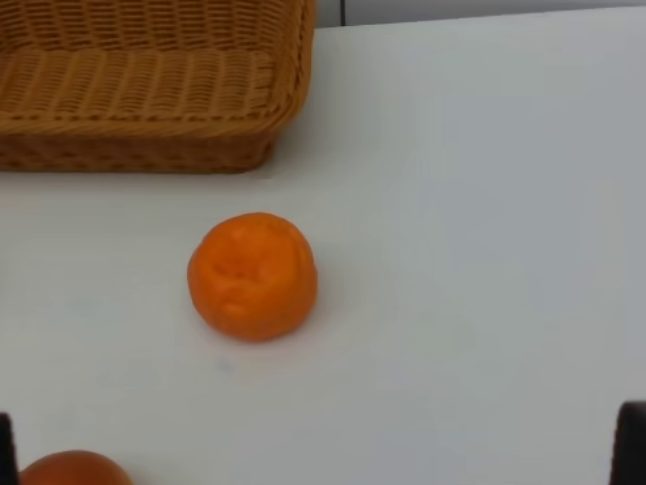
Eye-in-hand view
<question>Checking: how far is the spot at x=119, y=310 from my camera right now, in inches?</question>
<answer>Maybe 18.5 in.</answer>
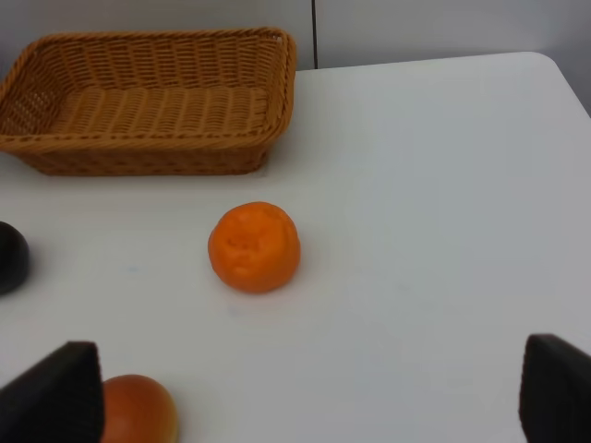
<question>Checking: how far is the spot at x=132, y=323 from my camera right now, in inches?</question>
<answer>Maybe 17.4 in.</answer>
